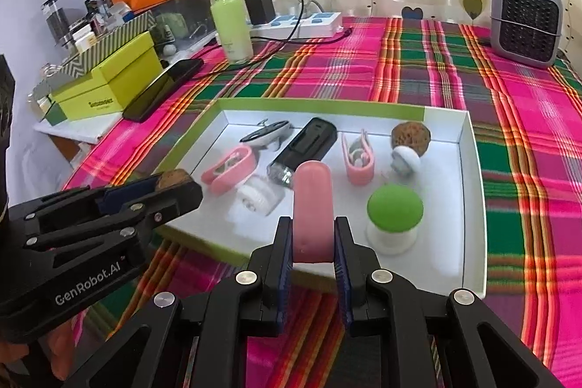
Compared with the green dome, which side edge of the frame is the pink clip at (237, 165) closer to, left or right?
left
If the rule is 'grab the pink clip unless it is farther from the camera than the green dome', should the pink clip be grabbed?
no
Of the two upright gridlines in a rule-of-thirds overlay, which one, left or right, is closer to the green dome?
right
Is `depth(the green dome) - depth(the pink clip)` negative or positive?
negative
